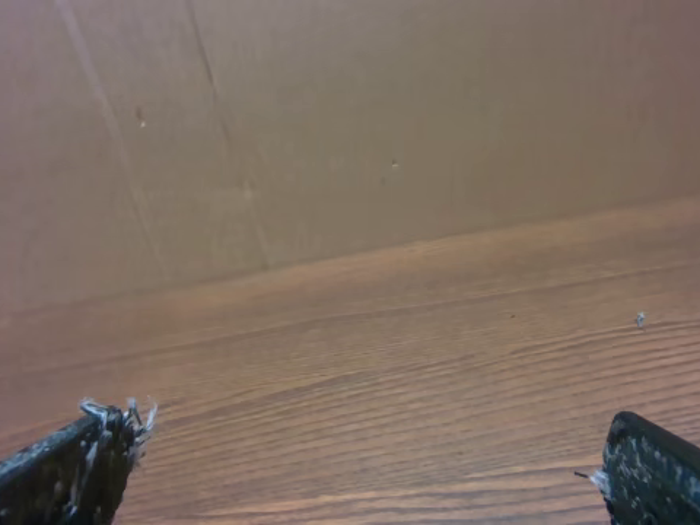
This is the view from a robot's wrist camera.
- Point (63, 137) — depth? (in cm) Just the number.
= 60.1
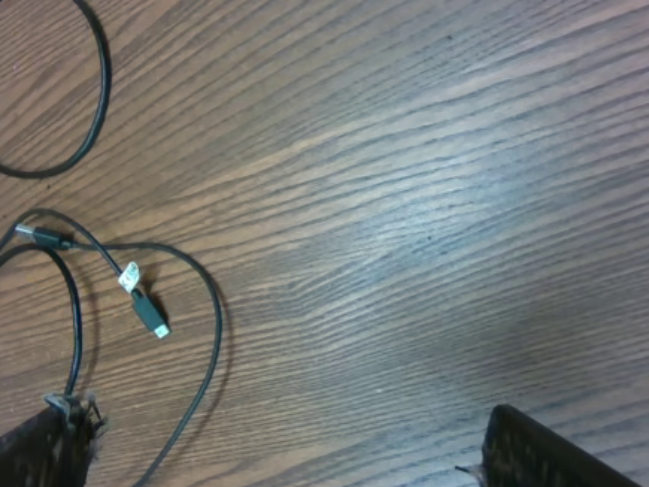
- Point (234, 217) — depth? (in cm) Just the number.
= 28.2
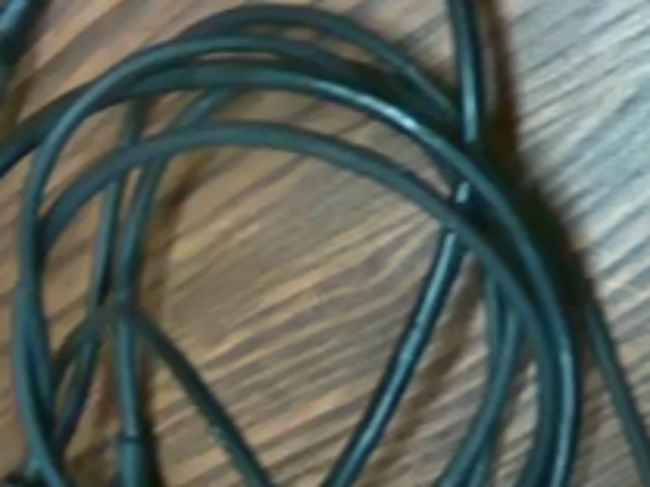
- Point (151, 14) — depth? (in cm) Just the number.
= 20.9
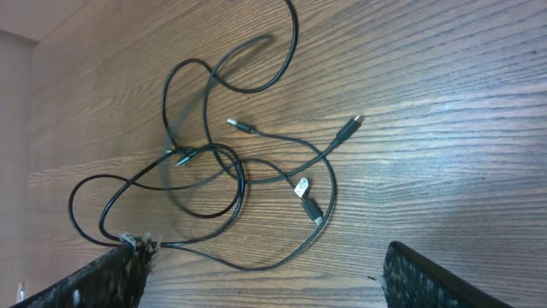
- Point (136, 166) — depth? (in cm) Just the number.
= 48.5
